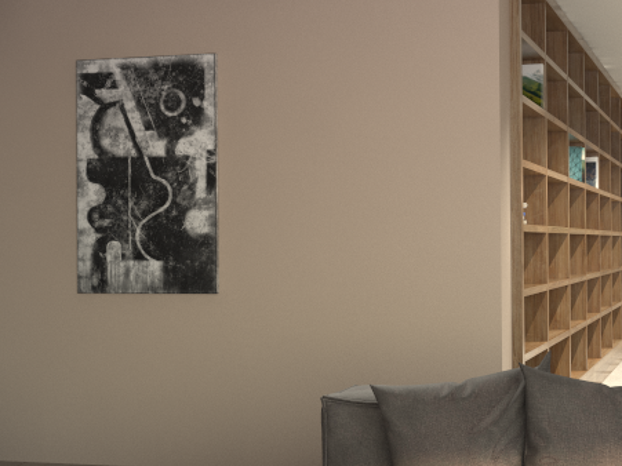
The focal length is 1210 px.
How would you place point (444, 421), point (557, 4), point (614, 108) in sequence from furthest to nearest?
point (614, 108), point (557, 4), point (444, 421)

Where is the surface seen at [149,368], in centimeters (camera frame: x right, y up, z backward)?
(-79, -67, -608)

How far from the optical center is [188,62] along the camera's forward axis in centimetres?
599

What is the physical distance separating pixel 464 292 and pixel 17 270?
7.65ft

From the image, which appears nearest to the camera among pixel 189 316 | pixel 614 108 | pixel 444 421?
pixel 444 421

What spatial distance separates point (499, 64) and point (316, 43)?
895mm

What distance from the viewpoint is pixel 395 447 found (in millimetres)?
3038

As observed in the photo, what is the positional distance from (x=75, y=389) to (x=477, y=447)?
3.66 metres

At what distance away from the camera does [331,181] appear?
5767 millimetres

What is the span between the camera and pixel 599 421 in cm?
282

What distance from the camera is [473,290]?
553 cm

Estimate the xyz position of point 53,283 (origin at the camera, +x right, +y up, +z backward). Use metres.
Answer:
(-1.29, -0.25, -6.27)

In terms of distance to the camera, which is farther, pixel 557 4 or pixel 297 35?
pixel 557 4

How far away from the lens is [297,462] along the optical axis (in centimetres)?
582

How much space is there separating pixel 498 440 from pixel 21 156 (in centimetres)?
402

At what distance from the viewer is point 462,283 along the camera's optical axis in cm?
555

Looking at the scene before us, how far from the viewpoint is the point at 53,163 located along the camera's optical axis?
6273 mm

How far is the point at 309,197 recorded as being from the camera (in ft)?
19.0

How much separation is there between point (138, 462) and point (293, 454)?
81cm

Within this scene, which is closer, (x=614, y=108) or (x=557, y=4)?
(x=557, y=4)

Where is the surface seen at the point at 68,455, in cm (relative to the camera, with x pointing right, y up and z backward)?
(-121, -112, -624)

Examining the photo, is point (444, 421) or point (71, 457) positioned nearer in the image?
point (444, 421)

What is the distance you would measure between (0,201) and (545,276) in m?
2.91
